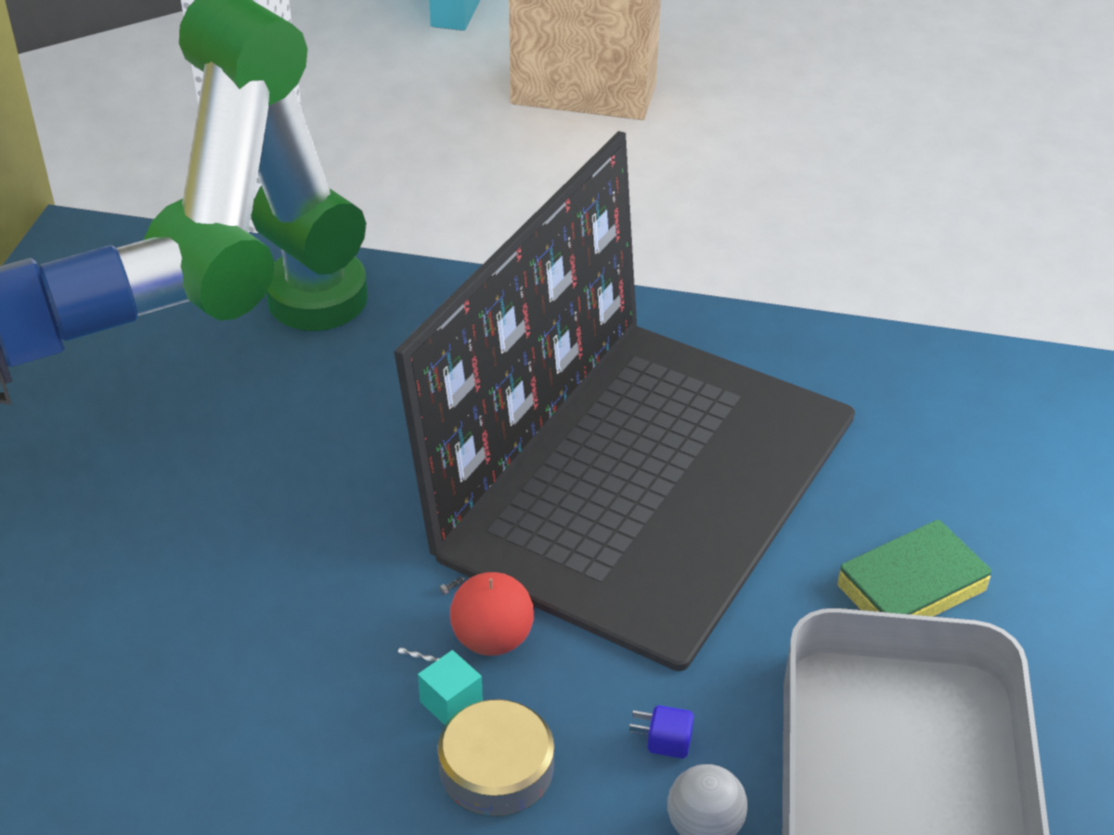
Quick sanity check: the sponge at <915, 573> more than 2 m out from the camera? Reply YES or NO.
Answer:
NO
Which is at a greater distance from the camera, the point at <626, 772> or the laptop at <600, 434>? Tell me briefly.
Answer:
The laptop at <600, 434> is more distant.
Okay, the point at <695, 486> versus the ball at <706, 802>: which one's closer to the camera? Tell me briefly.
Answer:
the ball at <706, 802>
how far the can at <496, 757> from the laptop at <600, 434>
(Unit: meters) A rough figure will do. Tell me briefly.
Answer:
approx 0.4 m
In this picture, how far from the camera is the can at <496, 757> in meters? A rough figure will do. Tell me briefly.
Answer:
It's roughly 1.2 m from the lens.
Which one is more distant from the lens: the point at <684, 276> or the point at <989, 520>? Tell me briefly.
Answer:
The point at <684, 276> is the farther one.
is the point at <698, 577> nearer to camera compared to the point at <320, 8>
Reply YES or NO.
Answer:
YES
